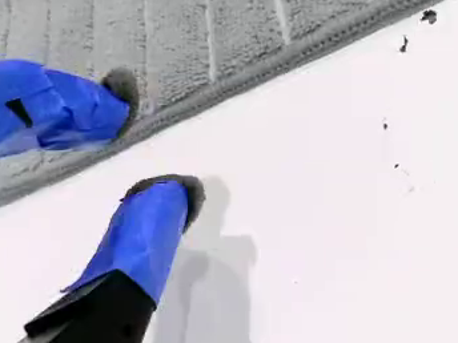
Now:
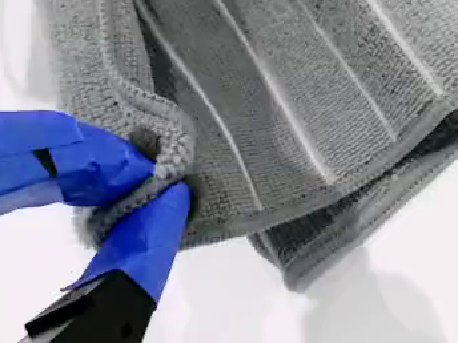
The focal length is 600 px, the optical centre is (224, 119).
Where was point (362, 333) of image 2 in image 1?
[43, 212]
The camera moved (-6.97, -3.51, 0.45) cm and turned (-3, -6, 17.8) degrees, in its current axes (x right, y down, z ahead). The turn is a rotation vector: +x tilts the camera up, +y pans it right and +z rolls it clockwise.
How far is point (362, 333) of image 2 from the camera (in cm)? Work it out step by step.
Match in image 1: (43, 212)
Lens distortion: small
Corrected for the turn = (43, 212) rotated by (3, 6, -17.8) degrees = (141, 218)
Disparity in x = 141 - 362 = -221 px
Pixels from centre = 141 - 224 = -83 px
Depth = (focal length * move right - pixels from centre * move ahead) / disparity = (600 * (-6.97) - (-83) * 0.45) / (-221) = (-4182 - (-37.35)) / (-221) = -4144.65 / (-221) = 18.8 cm
